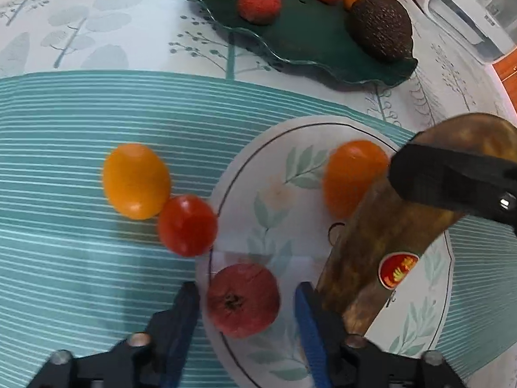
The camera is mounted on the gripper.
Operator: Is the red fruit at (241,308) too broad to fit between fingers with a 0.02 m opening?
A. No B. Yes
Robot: B.
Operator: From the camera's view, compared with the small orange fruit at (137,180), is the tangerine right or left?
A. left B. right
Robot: B.
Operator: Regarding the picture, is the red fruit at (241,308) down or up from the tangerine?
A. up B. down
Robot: B.
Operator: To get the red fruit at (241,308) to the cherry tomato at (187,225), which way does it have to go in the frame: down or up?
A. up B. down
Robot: A.
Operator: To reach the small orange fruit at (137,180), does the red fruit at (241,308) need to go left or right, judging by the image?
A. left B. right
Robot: A.
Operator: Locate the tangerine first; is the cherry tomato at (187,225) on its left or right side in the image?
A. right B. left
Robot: B.
